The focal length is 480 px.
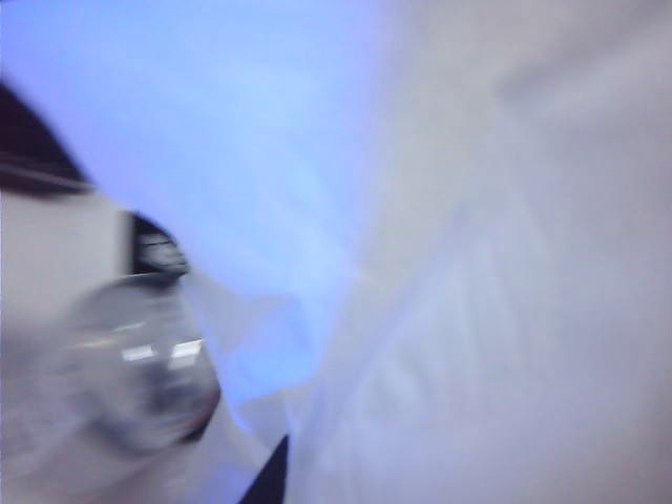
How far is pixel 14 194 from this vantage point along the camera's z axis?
32.7 centimetres

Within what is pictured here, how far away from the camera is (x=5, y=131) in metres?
0.305

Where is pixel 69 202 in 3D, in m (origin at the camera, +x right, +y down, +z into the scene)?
(-0.212, -0.040, 0.370)

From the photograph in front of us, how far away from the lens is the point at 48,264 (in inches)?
12.50

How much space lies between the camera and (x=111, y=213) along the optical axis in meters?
0.399

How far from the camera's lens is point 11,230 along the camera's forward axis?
31.1cm

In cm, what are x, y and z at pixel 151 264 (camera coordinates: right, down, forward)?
(-16.0, 0.9, 39.5)

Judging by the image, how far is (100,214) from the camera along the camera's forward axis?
38.8 cm

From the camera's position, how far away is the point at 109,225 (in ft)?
1.274

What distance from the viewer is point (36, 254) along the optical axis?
31.4cm

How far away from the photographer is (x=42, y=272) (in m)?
0.309
